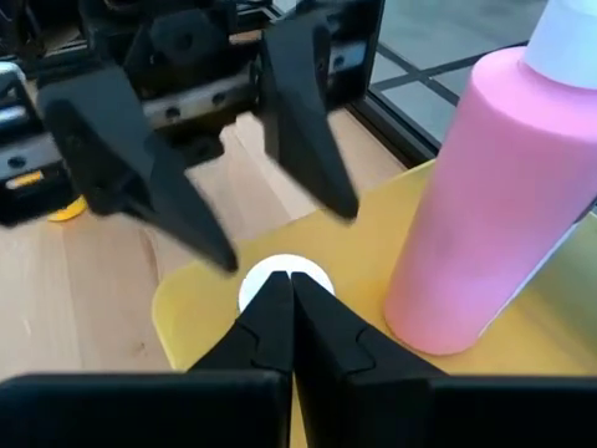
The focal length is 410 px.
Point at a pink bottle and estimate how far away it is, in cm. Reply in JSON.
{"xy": [550, 132], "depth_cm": 10.4}
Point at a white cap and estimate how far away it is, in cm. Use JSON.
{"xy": [592, 41], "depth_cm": 9.5}
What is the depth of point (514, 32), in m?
2.267
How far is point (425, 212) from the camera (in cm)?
15.7
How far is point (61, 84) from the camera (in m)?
0.130
